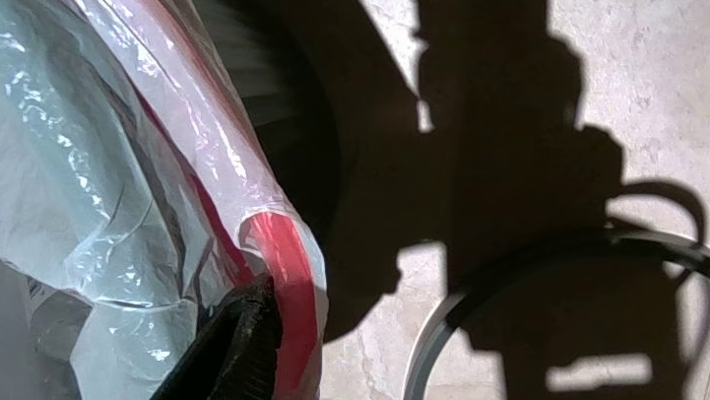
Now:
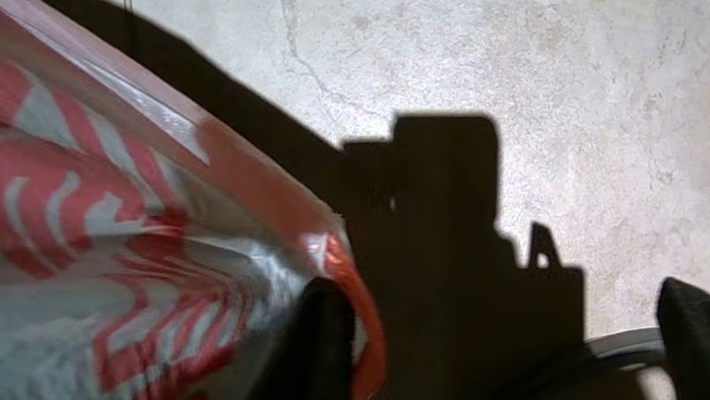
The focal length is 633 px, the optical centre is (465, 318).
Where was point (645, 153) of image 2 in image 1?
[628, 79]
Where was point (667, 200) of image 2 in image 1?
[642, 122]
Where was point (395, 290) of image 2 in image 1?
[409, 176]
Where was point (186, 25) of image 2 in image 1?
out of view
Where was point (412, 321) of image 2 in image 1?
[421, 203]
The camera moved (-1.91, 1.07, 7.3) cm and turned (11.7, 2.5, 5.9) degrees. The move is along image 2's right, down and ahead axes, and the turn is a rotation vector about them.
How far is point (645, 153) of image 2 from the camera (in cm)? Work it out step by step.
Same point in image 1: (628, 79)
Lens distortion: small
Corrected for the turn = (628, 79) rotated by (-11.7, -2.5, -5.9) degrees = (573, 206)
Disparity in x = 573 - 645 = -72 px
Pixels from centre = 573 - 465 = 108 px
Depth = (focal length * move right - pixels from centre * move ahead) / disparity = (633 * (-1.91) - 108 * 7.3) / (-72) = (-1209.03 - 788.4) / (-72) = -1997.43 / (-72) = 27.7 cm
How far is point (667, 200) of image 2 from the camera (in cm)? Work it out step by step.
Same point in image 1: (642, 122)
Lens distortion: small
Corrected for the turn = (642, 122) rotated by (-11.7, -2.5, -5.9) degrees = (592, 243)
Disparity in x = 592 - 667 = -75 px
Pixels from centre = 592 - 465 = 127 px
Depth = (focal length * move right - pixels from centre * move ahead) / disparity = (633 * (-1.91) - 127 * 7.3) / (-75) = (-1209.03 - 927.1) / (-75) = -2136.13 / (-75) = 28.5 cm
